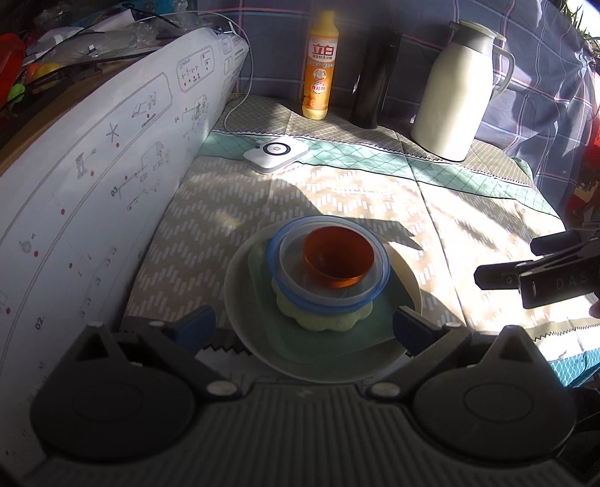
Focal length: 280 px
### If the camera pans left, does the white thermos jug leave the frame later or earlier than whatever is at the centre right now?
Earlier.

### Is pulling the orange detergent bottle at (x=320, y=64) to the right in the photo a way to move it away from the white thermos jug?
No.

